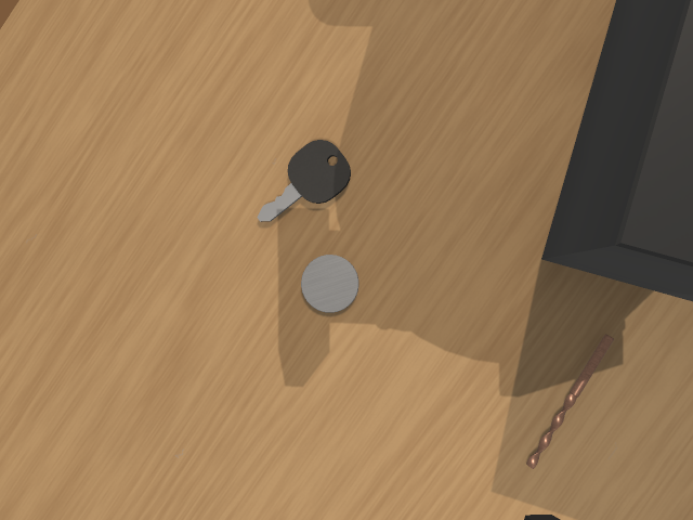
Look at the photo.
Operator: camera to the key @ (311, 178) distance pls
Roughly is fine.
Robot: Approximately 24 centimetres
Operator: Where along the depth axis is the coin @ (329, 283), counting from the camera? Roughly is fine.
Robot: Approximately 24 centimetres
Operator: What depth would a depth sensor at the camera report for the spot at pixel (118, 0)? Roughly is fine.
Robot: Approximately 26 centimetres
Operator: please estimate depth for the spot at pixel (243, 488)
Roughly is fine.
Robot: Approximately 24 centimetres
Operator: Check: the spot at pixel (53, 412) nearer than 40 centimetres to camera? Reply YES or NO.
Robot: YES
